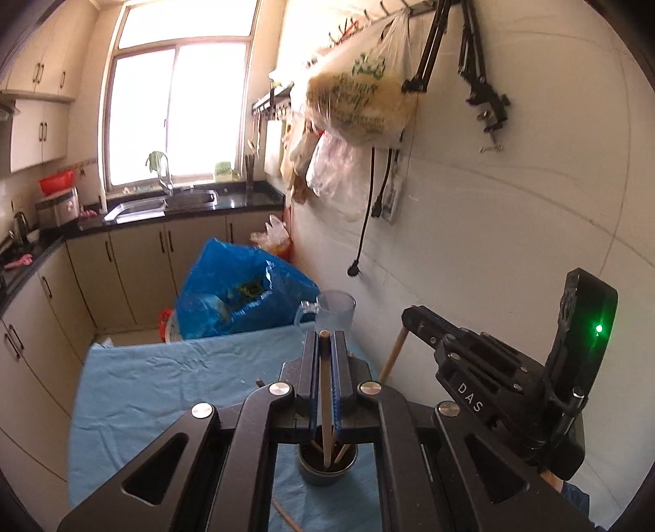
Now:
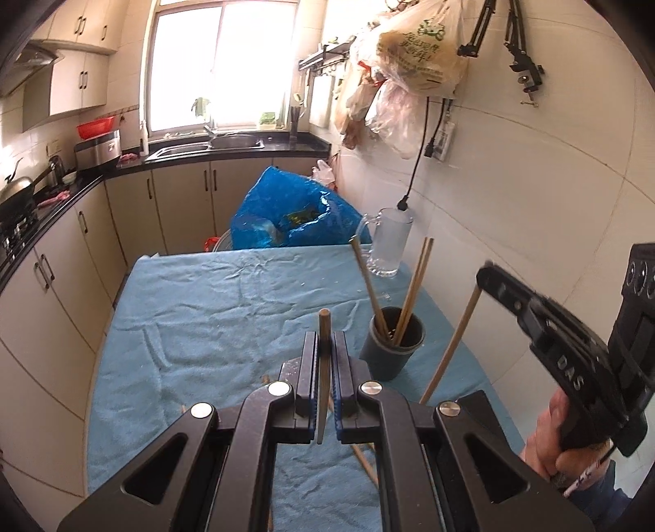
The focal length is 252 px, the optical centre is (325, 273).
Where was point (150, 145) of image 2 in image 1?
[109, 202]
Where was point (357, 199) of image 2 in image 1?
[310, 260]
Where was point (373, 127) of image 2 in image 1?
[314, 187]
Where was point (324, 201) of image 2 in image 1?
[268, 275]
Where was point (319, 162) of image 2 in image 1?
[271, 218]
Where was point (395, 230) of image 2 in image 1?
[335, 319]
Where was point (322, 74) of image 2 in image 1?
[274, 118]
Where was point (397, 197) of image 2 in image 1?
[348, 261]
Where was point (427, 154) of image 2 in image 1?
[374, 214]
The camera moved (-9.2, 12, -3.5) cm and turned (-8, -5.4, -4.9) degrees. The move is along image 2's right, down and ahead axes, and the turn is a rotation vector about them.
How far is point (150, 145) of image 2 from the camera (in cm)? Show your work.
Match in image 1: (109, 202)
Lens distortion: too large to triangulate
Depth by eye ≈ 138.7 cm
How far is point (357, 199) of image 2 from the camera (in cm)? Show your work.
Match in image 1: (310, 260)
Lens distortion: small
Without the rotation = (310, 260) rotated by (8, 5.4, 4.9) degrees = (336, 224)
Parallax in y = 224 − 199 = 25 px
Pixels from centre = 224 − 273 = -49 px
Depth = (focal length × move down − pixels from centre × move ahead) / parallax = (252 × 12 − (-49) × (-3.5)) / 25 = (3024 − 171.5) / 25 = 2852.5 / 25 = 114.1 cm
